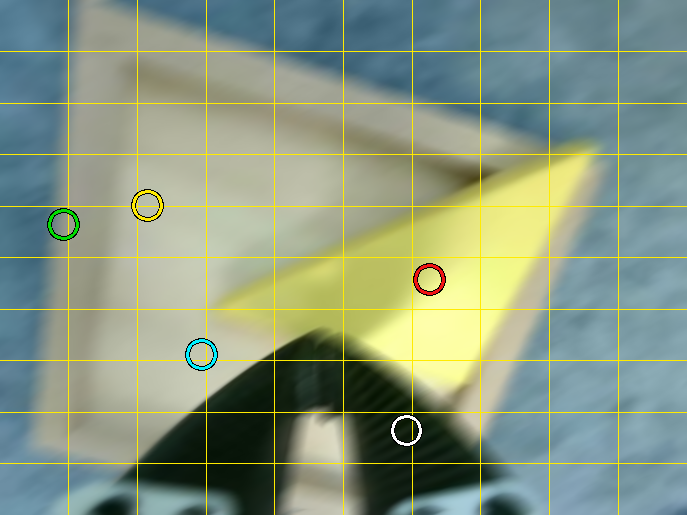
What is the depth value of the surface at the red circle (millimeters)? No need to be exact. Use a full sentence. The camera's distance to the surface at the red circle comes out to 116 millimetres.
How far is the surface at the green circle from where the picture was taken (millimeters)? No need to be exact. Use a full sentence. The camera's distance to the surface at the green circle comes out to 115 millimetres.
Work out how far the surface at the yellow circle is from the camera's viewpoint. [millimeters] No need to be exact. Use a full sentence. The camera is separated from the surface at the yellow circle by 120 millimetres.
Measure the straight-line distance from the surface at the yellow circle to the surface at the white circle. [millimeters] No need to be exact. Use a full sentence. distance from the surface at the yellow circle to the surface at the white circle is roughly 82 millimetres
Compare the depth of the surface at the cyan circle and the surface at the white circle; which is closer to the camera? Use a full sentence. Between the surface at the cyan circle and the surface at the white circle, the one more in the foreground is the surface at the white circle.
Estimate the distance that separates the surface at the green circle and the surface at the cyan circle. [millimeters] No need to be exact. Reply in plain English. Straight-line distance, the surface at the green circle to the surface at the cyan circle: 47 millimetres.
